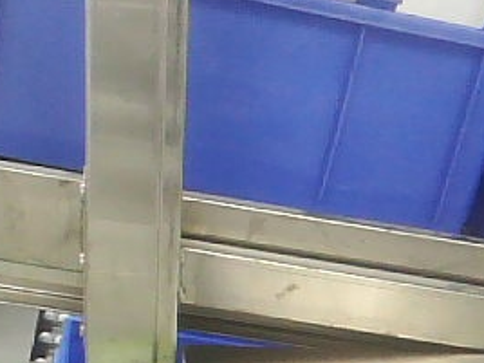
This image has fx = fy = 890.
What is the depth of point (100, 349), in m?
0.603
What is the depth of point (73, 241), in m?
0.647
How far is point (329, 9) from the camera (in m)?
0.699
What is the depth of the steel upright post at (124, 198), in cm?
60.3
